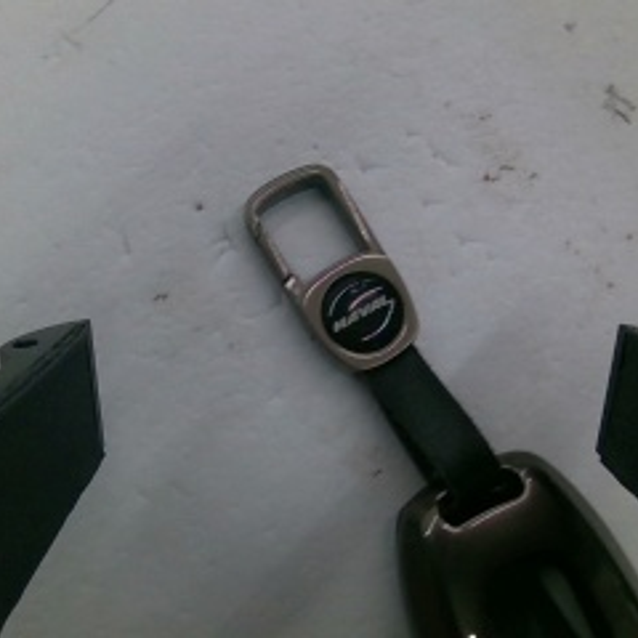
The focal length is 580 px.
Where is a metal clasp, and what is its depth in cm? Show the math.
Pixel: (352, 301)
Edges: (279, 179), (389, 358)
Apparent size = sqrt((389 - 279)^2 + (358 - 179)^2) = 210 px
True size: about 4.3 cm
Distance from the camera = focal length * true size / apparent size = 580 * 4.3 / 210 = 11.9 cm
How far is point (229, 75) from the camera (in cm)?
12.6
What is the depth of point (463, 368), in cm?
11.9
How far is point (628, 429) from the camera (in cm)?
8.8
